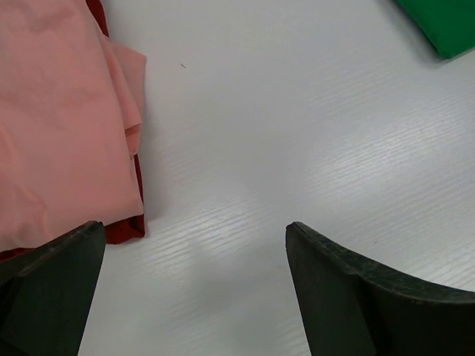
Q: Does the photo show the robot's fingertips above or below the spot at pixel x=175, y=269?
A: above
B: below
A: A
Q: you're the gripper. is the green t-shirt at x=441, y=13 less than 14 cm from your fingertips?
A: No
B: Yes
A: A
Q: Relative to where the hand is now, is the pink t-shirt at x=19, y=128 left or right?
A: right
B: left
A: B
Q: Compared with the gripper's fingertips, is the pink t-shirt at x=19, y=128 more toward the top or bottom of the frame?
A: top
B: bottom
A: A
